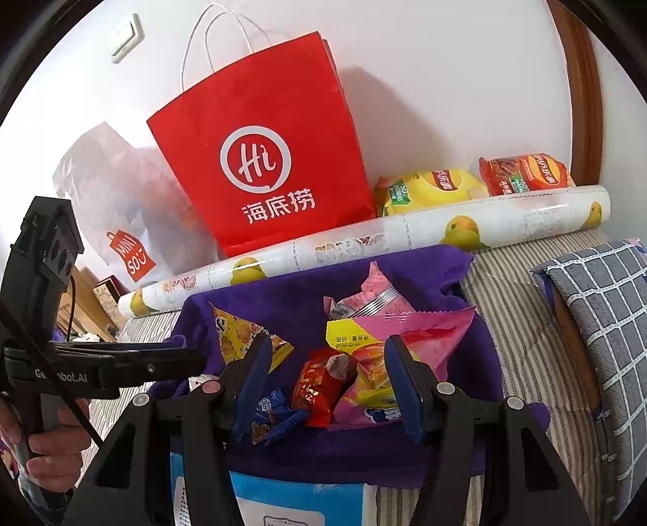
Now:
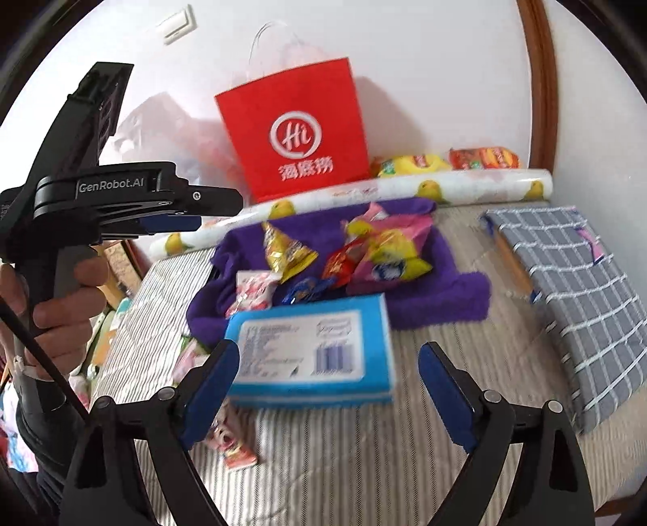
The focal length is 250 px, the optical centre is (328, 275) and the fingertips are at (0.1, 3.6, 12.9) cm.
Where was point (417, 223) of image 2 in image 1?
[447, 329]
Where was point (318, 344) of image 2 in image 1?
out of view
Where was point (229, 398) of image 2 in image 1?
out of view
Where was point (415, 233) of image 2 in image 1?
[444, 352]
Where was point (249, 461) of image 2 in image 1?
out of view
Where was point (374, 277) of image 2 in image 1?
[368, 419]
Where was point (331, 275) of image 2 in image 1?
[303, 405]
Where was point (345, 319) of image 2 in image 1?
[304, 523]
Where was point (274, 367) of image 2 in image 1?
out of view
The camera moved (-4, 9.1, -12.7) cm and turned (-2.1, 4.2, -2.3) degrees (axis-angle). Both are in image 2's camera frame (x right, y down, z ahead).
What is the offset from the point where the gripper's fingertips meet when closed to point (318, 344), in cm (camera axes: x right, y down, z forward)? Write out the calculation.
In image 1: out of view, so can't triangulate
Estimated depth ≈ 20.1 cm
Right of the camera ≈ -0.9 cm
Down from the camera ≈ 5.8 cm
From the fingertips = (right, down, depth) - fingertips = (-0.9, 5.8, 20.1) - (0.1, 3.6, 12.9) = (-1.0, 2.2, 7.2) cm
Would closing now pinch that exact spot? no
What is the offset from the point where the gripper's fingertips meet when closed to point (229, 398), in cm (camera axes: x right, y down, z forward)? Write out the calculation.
In image 1: out of view, so can't triangulate
Estimated depth ≈ 20.3 cm
Right of the camera ≈ -9.5 cm
Down from the camera ≈ 11.7 cm
From the fingertips = (right, down, depth) - fingertips = (-9.5, 11.7, 20.3) - (0.1, 3.6, 12.9) = (-9.6, 8.1, 7.4) cm
Would closing now pinch that exact spot? no
